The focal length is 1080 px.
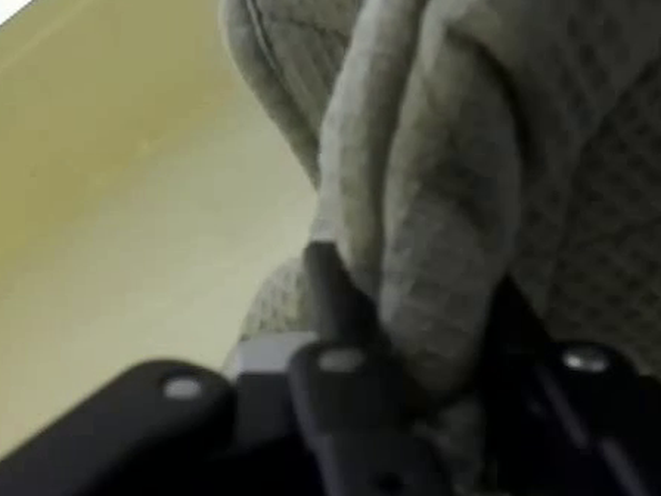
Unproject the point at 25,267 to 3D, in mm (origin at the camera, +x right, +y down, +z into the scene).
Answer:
(-143, 10, 496)

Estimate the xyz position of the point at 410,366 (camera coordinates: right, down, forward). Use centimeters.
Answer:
(1.0, 1.5, 14.2)

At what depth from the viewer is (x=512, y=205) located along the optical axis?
0.460 ft

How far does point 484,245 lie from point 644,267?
37mm

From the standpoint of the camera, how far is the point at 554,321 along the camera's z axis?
16.9cm

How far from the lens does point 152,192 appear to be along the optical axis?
0.472 meters

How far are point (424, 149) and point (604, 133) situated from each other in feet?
0.094

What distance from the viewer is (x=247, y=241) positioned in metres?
0.421

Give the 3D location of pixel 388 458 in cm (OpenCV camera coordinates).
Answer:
(0.5, 1.9, 10.3)

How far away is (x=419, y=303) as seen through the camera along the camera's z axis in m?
0.139

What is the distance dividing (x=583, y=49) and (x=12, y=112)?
372 mm

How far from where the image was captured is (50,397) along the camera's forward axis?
43.4 cm

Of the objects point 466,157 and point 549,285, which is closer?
point 466,157

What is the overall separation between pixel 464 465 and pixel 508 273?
2.7cm

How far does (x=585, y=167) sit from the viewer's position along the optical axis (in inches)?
6.00

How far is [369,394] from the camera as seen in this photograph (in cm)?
12.0

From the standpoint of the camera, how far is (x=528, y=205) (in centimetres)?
14.8

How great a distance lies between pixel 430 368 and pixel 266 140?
31.4cm

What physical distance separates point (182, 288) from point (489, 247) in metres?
0.298
